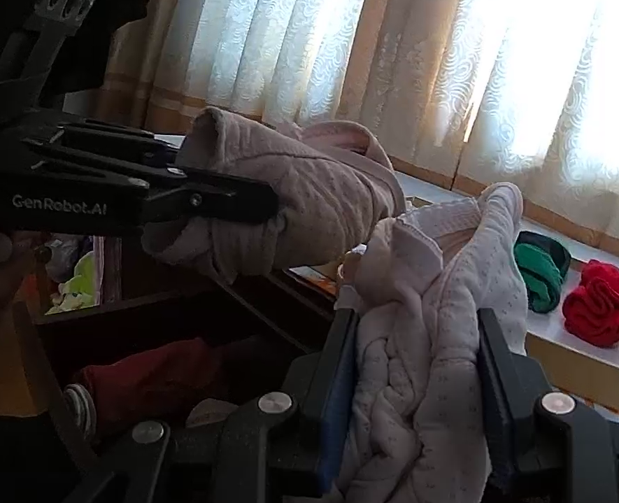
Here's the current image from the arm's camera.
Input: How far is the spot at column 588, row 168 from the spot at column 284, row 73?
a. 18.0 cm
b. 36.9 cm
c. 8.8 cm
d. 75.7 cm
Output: d. 75.7 cm
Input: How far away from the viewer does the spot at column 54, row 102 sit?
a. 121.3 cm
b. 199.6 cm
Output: a. 121.3 cm
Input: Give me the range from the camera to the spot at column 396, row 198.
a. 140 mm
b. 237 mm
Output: b. 237 mm
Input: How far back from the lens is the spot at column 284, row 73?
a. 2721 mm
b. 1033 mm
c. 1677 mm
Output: b. 1033 mm
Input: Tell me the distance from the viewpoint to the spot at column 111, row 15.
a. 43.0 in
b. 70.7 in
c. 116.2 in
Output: a. 43.0 in
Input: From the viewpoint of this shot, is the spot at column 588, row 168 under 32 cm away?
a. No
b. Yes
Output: a. No
